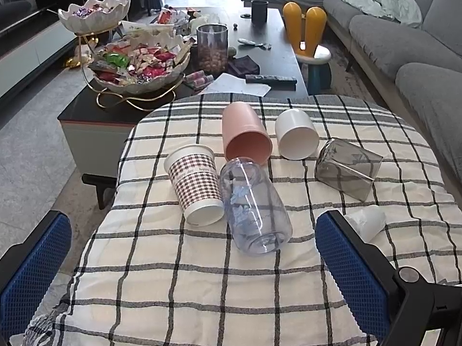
Prompt: Suppose the picture is reflected across a vertical line. Would the pink cup near (244,132) then sit to the right or left of the small white plastic cup near (364,220)?
Response: Right.

Prompt: If the image were spun half a turn in its own plane, would the small white plastic cup near (364,220) lie to the left or right of the pink cup near (244,132)?
Response: Left.

Prompt: Would the small white plastic cup near (364,220) have a bigger row number than the pink cup near (244,132) in an image array where row 0 is the top?
Response: Yes.

Prompt: Trimming the image from the bottom edge upward, which of the patterned paper cup near (194,184) or the pink cup near (244,132) stays visible longer?
Response: The pink cup.

